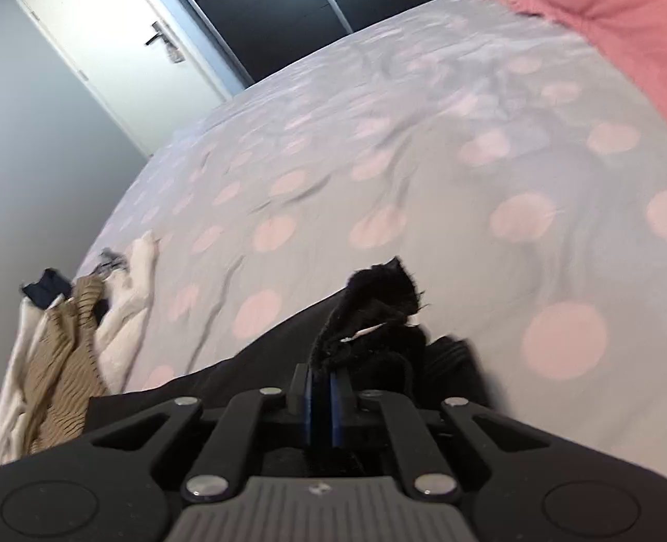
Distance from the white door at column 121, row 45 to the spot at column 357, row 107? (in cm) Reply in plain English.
Estimated: 227.4 centimetres.

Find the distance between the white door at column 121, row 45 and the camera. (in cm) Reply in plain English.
Around 201.9 centimetres.

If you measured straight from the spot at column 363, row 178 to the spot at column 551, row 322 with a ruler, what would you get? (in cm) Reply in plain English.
Just about 35.6 centimetres.

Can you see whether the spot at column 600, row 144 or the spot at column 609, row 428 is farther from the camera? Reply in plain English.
I think the spot at column 600, row 144.

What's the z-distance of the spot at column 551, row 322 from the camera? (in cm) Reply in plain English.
28.4 centimetres, roughly.

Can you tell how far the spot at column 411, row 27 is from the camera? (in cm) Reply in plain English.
Roughly 104.3 centimetres.

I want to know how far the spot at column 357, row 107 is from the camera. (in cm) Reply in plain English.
Around 76.1 centimetres.

